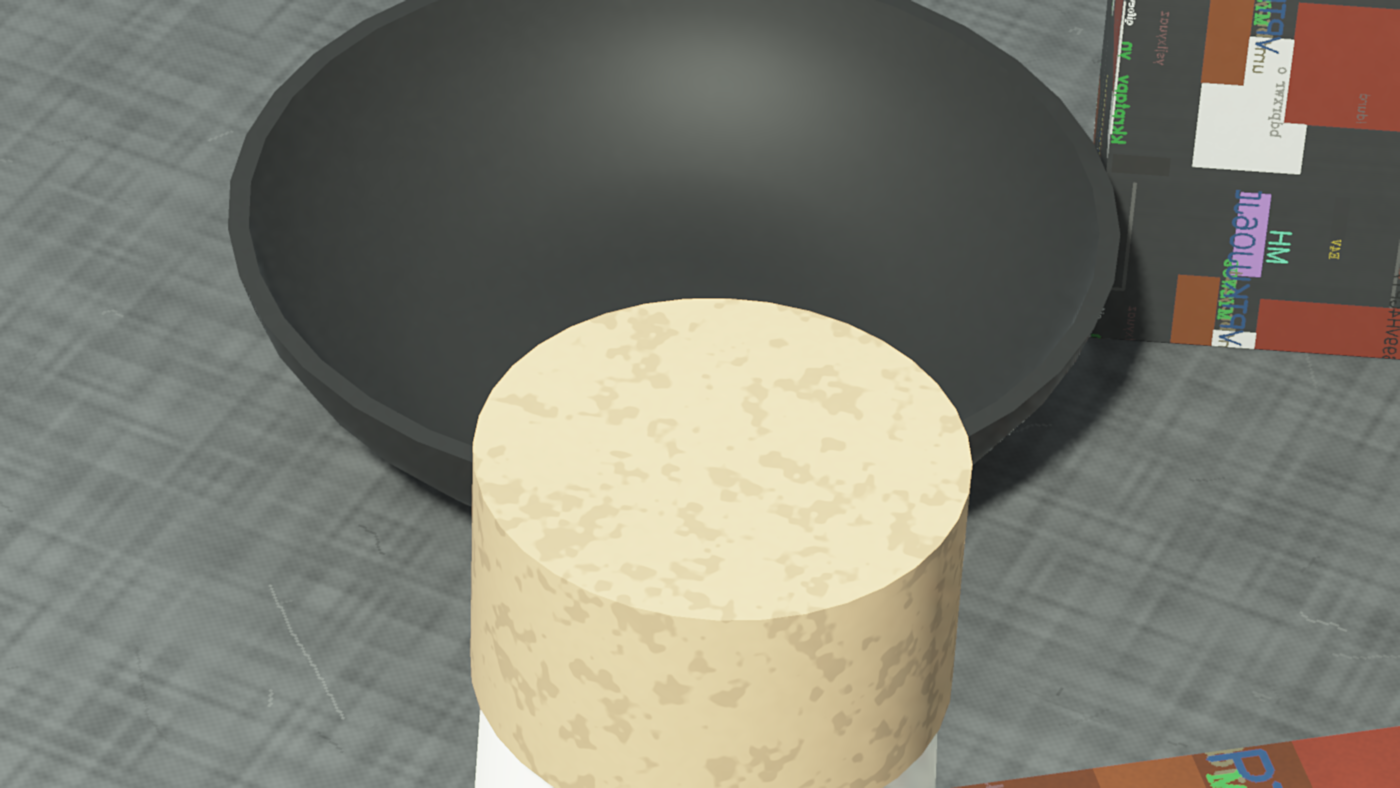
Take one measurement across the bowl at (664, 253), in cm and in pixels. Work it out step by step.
Real span ~ 12.6 cm
Edges: (234, 253), (1117, 253)
Apparent span = 1117 - 234 = 883 px
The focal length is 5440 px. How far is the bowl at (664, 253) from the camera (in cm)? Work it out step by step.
Distance from the camera = focal length * real span / apparent span = 5440 * 12.6 / 883 = 77.6 cm
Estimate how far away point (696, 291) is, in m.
0.82
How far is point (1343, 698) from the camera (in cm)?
75.8
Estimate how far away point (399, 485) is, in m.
0.79
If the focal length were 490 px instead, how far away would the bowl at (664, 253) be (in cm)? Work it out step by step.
Distance from the camera = focal length * real span / apparent span = 490 * 12.6 / 883 = 7.0 cm
